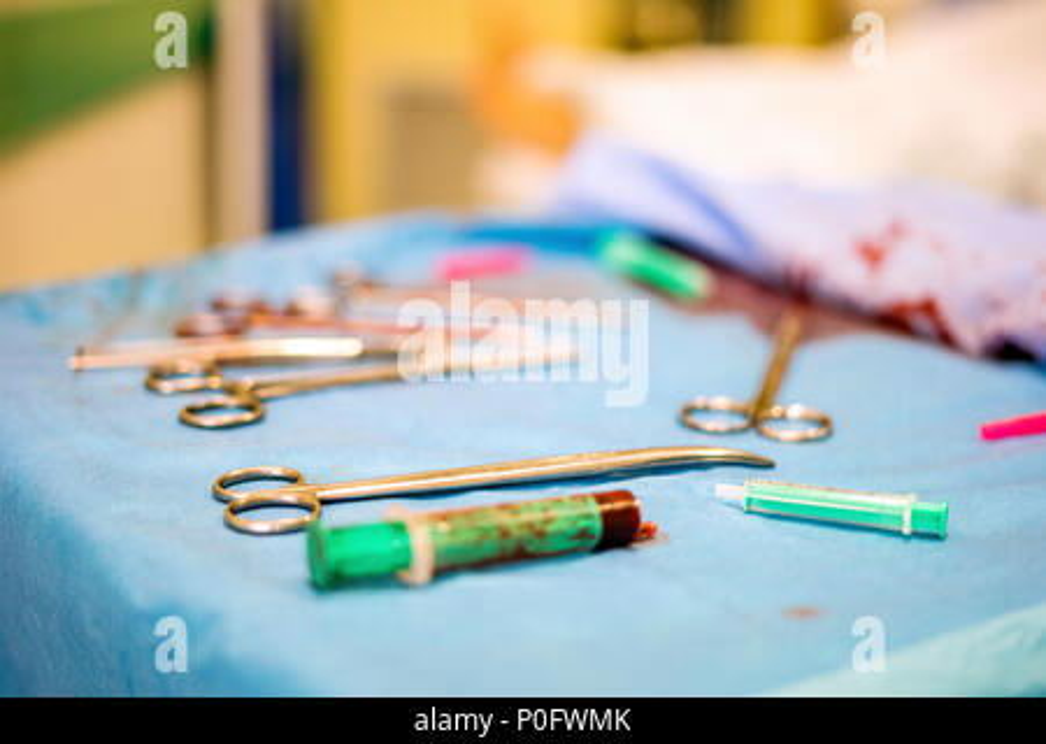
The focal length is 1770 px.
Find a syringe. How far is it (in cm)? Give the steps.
Location: (840, 505)
Edges: (717, 489), (947, 519)
Apparent span = √((947 - 717)² + (519 - 489)²) = 232 px
Real span ≈ 8.1 cm
Distance = focal length · real span / apparent span = 1770 · 8.1 / 232 = 61.8 cm
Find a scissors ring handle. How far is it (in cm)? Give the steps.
Location: (273, 501)
Edges: (226, 517), (319, 508)
Apparent span = √((319 - 226)² + (517 - 508)²) = 93 px
Real span ≈ 3.2 cm
Distance = focal length · real span / apparent span = 1770 · 3.2 / 93 = 60.9 cm
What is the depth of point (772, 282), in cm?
93.5
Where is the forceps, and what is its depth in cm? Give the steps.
Location: (445, 480)
Edges: (217, 498), (770, 461)
Apparent span = √((770 - 217)² + (498 - 461)²) = 554 px
Real span ≈ 19.9 cm
Distance = focal length · real span / apparent span = 1770 · 19.9 / 554 = 63.6 cm
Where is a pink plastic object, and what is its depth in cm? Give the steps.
Location: (482, 263)
Edges: (438, 268), (528, 256)
Apparent span = √((528 - 438)² + (268 - 256)²) = 91 px
Real span ≈ 5.0 cm
Distance = focal length · real span / apparent span = 1770 · 5.0 / 91 = 97.3 cm
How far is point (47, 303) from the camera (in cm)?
83.9
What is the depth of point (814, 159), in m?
1.044
